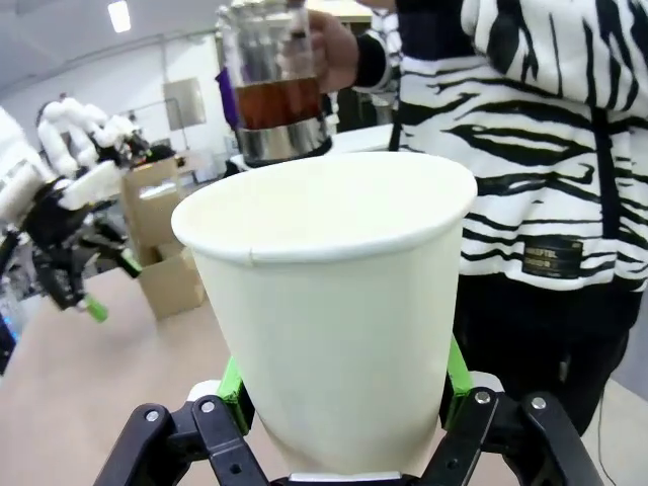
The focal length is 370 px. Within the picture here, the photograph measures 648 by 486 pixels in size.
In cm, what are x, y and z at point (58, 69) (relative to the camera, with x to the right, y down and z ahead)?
(-438.7, -299.3, 437.8)

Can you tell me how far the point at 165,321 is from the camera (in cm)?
53.2

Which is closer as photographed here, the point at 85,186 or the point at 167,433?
the point at 167,433

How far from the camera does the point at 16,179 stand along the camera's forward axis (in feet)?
0.969

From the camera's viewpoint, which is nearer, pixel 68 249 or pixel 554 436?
pixel 554 436

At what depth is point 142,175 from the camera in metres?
0.536

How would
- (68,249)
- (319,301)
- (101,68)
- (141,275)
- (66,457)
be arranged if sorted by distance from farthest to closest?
(101,68)
(141,275)
(68,249)
(66,457)
(319,301)

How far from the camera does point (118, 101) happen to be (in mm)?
5125

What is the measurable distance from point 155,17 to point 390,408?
5546 millimetres

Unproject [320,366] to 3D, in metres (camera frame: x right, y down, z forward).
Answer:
(-0.001, 0.025, 0.077)

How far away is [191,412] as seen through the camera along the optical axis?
0.314 feet

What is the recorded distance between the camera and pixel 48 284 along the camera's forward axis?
33.9cm

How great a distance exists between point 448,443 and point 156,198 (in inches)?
22.76

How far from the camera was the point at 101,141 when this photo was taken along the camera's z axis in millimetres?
1776

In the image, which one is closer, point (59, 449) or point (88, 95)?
point (59, 449)

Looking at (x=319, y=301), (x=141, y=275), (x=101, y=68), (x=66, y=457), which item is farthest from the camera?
(x=101, y=68)

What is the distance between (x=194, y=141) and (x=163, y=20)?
7.227 feet

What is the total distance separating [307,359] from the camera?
0.077 metres

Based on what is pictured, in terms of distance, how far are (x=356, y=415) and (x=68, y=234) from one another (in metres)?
0.418

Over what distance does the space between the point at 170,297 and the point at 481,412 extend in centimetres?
53.6

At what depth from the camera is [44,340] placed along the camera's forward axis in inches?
20.40

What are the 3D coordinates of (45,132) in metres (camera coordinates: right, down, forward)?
(-1.506, -0.641, 1.501)

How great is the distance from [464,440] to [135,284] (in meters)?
0.724
